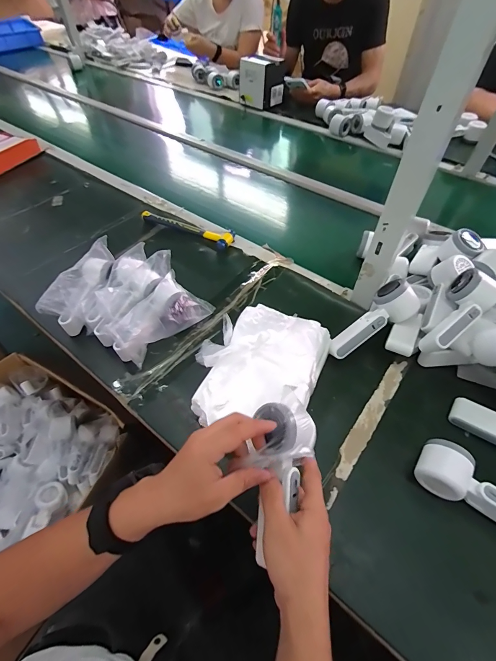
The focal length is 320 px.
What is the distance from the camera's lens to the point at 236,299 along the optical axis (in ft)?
2.070

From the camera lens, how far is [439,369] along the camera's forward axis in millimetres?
534

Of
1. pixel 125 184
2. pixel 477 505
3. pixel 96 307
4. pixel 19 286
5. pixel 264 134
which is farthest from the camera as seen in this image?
pixel 264 134

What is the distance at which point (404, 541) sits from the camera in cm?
39.5

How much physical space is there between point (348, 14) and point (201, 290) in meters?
1.482

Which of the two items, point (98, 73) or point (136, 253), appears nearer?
point (136, 253)

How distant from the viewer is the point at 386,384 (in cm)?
51.8

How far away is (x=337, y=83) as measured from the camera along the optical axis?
4.100 ft

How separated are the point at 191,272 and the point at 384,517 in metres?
0.542

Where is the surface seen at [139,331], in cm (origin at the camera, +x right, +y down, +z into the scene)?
(-17.4, 0.2, 50.8)

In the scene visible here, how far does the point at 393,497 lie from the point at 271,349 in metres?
0.262

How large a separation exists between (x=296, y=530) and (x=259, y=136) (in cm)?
151.2

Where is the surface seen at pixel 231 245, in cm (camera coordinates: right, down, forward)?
(-3.9, -19.8, 73.8)

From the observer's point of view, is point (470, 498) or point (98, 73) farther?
point (98, 73)

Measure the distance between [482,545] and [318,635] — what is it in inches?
10.04

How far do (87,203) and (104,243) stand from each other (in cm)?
31.4

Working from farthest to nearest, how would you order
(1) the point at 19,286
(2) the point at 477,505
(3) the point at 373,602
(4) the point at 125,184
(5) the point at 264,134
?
(5) the point at 264,134, (4) the point at 125,184, (1) the point at 19,286, (2) the point at 477,505, (3) the point at 373,602

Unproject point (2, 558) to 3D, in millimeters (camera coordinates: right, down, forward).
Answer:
(-255, 236, 330)

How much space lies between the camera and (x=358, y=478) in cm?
45.3

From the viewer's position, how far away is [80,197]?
2.870 feet

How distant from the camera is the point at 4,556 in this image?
1.085 ft

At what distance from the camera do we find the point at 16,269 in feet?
2.253

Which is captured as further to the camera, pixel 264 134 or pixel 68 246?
pixel 264 134
